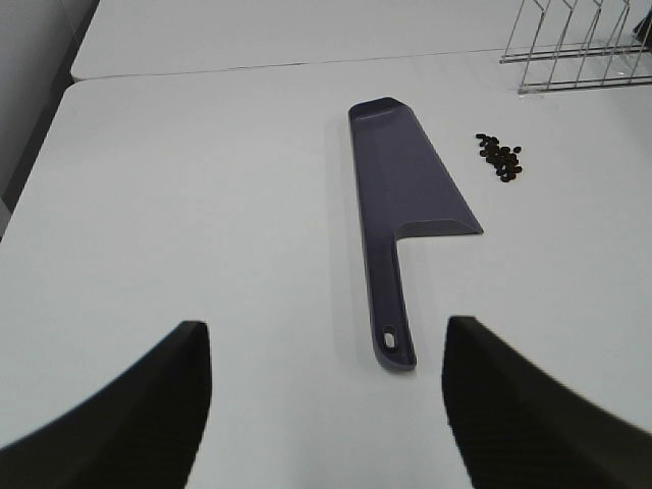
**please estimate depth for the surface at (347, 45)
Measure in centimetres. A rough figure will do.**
68 centimetres

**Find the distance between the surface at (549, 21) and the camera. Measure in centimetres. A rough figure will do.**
72 centimetres

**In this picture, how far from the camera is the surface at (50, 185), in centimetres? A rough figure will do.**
52 centimetres

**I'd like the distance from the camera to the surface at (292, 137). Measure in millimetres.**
562 millimetres

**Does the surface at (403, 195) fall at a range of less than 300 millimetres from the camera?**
no

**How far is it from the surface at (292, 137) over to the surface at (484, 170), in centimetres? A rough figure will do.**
21 centimetres

